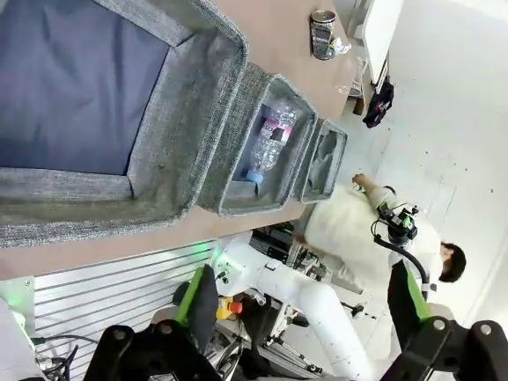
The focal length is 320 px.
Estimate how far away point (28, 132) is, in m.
0.210
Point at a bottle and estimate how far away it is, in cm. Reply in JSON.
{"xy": [278, 123], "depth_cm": 58.3}
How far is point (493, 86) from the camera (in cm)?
248.9
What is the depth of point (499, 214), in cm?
310.3
